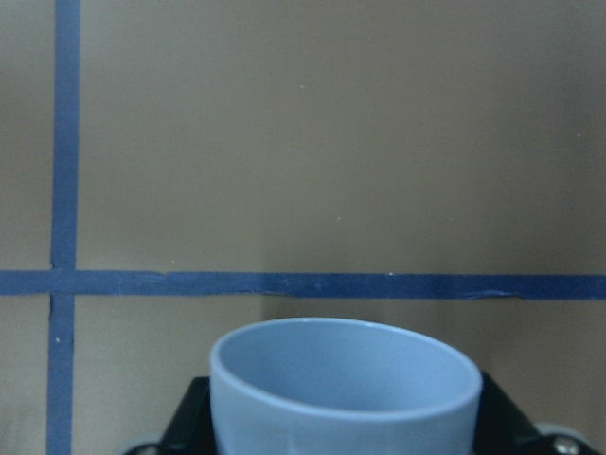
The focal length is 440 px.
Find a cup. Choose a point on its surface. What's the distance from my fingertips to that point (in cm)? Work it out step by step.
Where the fingertips would meet: at (337, 387), depth ≈ 16.0 cm
Cup: at (304, 386), depth ≈ 15.8 cm
Ahead = object depth - fingertip depth = 15.8 - 16.0 = -0.2 cm
Right of the fingertips ≈ -1.2 cm
Down from the fingertips ≈ -0.1 cm
Distance = √(ahead² + right² + down²) = √((-0.2)² + (-1.2)² + (-0.1)²) = 1.2 cm
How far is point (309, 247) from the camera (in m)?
0.18
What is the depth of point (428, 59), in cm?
18.3
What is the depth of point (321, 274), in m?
0.18
